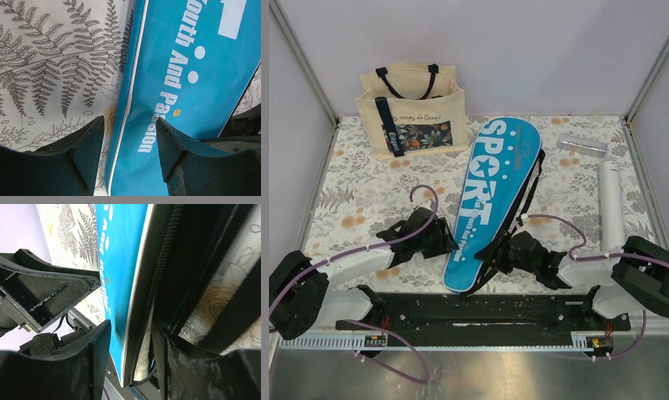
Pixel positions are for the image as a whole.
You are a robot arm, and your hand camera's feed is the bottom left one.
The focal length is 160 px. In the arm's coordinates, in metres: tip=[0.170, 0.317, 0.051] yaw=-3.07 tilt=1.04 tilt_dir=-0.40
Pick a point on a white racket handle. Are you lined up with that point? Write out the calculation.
White racket handle: pixel (142, 364)
Spot straight below the gripper: (130, 324)
Offset right in the image ≈ 0.014 m
Offset up in the image ≈ -0.042 m
Image right, in the arm's axes = (cos(yaw), sin(yaw)) = (cos(-3.07), sin(-3.07)) = (-0.997, -0.072)
Image up, in the arm's axes = (-sin(yaw), cos(yaw)) = (0.072, -0.997)
Move = offset right × image right + offset up × image up = 0.014 × (-0.997, -0.072) + (-0.042) × (0.072, -0.997) = (-0.017, 0.041) m
Target = tip + move = (0.170, 0.317) + (-0.017, 0.041) = (0.153, 0.358) m
Distance to move = √((-0.017)² + 0.041²) = 0.044 m
Lined up (within 0.02 m)? 0.044 ≥ 0.02, so no
